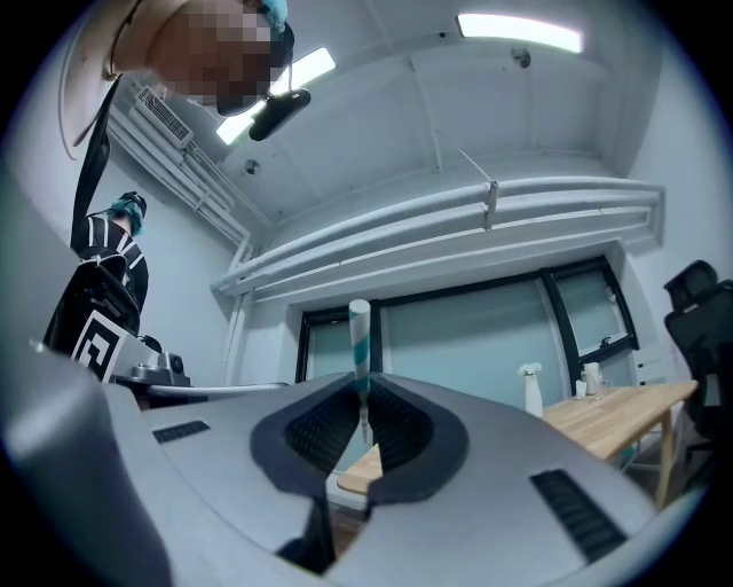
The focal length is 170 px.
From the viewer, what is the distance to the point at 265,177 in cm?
182.0

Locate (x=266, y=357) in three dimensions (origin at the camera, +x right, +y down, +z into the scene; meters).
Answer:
(-1.058, 0.689, 1.581)

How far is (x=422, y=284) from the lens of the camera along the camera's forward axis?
4.606 ft

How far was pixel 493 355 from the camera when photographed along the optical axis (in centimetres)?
114.1

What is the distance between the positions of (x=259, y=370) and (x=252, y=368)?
13.8cm

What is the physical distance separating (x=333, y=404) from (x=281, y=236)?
8.777ft

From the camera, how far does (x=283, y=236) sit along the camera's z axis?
2.264 meters

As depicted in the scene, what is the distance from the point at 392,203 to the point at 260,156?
1.723 metres

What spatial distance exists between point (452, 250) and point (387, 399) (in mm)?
1440

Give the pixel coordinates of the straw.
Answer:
[360,343]

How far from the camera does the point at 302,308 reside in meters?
1.889

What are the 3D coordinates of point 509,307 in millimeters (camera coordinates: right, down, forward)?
(1196, 144, 1224)

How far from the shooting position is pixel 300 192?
2.041m

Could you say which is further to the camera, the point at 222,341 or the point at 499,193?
the point at 222,341

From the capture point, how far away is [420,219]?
1.129 metres

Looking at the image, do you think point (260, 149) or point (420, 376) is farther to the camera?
point (260, 149)

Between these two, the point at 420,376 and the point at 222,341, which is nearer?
the point at 420,376

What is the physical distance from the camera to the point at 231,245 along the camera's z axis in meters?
2.126
